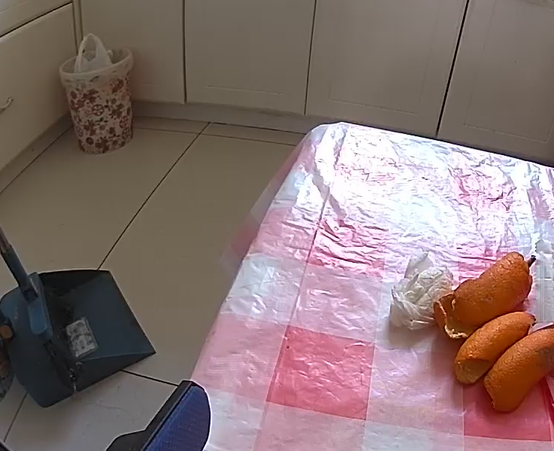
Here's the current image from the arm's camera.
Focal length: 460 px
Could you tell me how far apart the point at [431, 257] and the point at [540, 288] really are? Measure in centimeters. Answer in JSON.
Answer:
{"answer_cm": 8.8}
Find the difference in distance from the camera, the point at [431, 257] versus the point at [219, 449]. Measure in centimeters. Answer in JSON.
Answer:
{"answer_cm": 11.6}
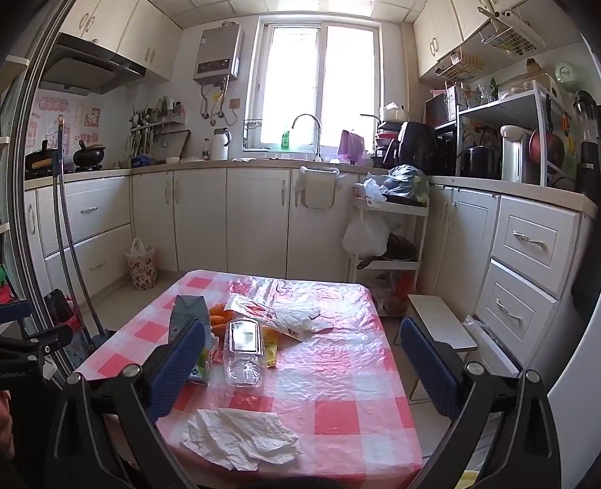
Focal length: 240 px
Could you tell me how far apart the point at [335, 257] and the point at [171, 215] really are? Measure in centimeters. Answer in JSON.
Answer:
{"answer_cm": 103.9}
